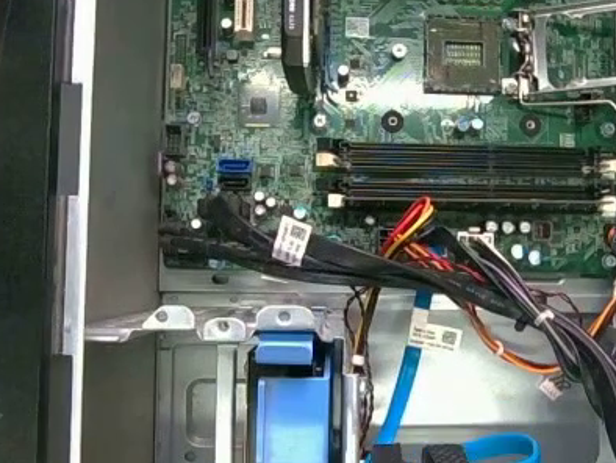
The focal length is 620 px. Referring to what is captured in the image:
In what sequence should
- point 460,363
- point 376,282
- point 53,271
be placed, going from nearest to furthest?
point 53,271 < point 376,282 < point 460,363

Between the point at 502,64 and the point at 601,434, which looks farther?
the point at 502,64

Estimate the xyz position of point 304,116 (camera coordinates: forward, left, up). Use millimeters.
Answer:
(331, 1, 61)

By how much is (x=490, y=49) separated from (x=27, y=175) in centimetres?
24.5

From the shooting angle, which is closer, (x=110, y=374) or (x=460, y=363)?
(x=110, y=374)

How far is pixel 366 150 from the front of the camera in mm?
321

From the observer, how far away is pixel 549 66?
325mm

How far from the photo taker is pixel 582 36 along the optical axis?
325mm

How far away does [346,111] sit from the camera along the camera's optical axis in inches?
13.02

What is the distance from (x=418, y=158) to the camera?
12.53 inches

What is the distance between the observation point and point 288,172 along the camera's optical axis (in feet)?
1.081

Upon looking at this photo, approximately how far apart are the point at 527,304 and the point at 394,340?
93 millimetres

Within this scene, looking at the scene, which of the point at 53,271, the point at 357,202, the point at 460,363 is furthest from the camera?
the point at 460,363

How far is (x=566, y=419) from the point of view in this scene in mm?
330

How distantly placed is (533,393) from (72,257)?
0.256m

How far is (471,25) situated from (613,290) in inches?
6.44

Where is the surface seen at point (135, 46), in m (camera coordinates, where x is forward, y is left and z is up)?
(0.274, 0.073, 0.079)

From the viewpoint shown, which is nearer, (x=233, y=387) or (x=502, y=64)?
(x=233, y=387)

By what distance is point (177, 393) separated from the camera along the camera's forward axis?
34.1 cm

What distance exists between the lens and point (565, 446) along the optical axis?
1.081ft

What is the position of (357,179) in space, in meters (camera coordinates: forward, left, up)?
(0.320, -0.026, 0.027)

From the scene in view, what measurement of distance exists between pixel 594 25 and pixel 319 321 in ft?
0.810

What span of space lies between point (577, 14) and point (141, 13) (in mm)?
217
